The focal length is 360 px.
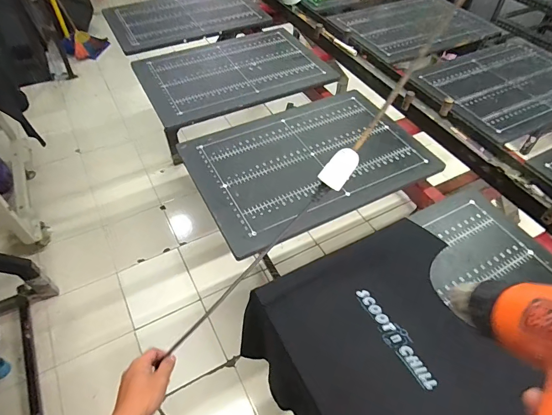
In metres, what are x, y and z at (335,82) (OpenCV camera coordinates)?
(0.203, -0.427, 1.239)

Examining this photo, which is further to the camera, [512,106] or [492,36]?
[492,36]

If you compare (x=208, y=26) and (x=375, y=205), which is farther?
(x=375, y=205)

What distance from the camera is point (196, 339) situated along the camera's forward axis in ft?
4.899

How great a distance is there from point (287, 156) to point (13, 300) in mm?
1465

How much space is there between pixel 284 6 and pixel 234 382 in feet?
5.333

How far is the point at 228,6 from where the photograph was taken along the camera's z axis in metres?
1.635

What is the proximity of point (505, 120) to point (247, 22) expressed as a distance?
3.570 ft

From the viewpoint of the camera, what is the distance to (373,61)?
4.258ft

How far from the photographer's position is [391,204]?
2.043 m

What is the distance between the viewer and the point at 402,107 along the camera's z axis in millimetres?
1107

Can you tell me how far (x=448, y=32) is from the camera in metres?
1.524

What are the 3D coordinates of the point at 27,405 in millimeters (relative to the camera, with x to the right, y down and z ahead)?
(-1010, 802, 1466)

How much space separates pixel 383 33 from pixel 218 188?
104.4 centimetres

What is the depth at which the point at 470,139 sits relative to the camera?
102.8 cm

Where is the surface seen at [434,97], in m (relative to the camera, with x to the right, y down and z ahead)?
(0.496, -0.345, 1.129)

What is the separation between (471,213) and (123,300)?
1.489 meters

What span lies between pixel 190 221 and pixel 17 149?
1114 mm

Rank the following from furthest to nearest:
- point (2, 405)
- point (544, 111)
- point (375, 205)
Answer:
point (375, 205) > point (2, 405) > point (544, 111)

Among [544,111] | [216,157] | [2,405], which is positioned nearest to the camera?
[216,157]

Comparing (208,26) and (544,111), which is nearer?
(544,111)

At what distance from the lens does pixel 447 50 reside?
140.4cm

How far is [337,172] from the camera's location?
0.590 meters
